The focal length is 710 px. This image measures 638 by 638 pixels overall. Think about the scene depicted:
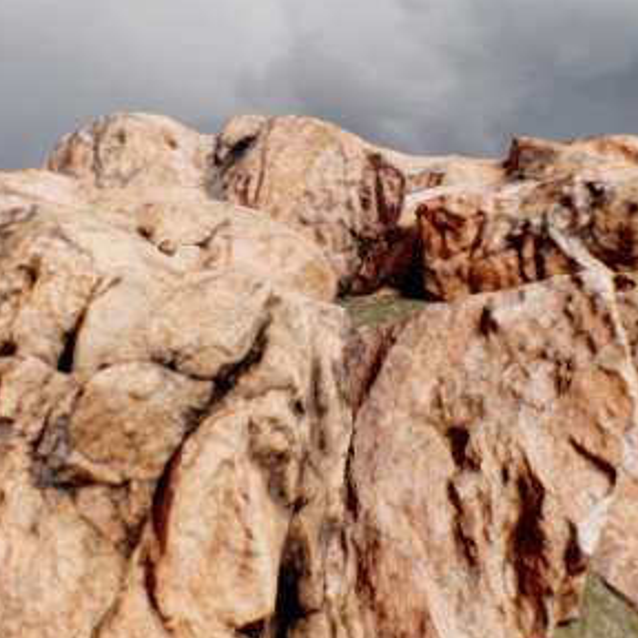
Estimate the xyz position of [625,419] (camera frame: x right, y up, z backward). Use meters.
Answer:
(5.04, -1.57, -11.90)

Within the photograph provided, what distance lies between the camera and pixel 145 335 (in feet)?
45.1

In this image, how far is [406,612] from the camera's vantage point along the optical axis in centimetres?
1216

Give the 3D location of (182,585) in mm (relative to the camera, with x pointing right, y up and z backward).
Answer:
(-2000, -3831, -11382)

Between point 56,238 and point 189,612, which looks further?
point 56,238

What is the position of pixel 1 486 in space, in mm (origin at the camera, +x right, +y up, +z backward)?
(-5353, -2696, -12789)

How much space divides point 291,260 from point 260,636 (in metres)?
61.7

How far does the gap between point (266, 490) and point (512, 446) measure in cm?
418

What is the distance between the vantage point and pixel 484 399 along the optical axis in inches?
521

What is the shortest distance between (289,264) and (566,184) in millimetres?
28405

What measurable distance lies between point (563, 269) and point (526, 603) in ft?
182

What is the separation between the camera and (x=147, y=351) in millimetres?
13439

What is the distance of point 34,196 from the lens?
72251mm

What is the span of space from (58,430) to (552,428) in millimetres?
8729

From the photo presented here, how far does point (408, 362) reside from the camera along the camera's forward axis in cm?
1428

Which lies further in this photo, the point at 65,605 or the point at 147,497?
the point at 147,497

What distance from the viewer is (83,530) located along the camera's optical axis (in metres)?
12.8

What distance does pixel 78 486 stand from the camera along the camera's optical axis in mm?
13470

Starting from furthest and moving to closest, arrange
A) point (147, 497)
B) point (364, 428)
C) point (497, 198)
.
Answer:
point (497, 198) → point (364, 428) → point (147, 497)

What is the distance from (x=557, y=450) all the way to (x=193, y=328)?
6.71m

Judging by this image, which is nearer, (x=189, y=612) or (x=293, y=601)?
(x=189, y=612)

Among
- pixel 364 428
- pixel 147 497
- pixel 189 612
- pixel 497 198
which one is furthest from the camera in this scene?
pixel 497 198

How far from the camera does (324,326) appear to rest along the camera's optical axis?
16.9 metres
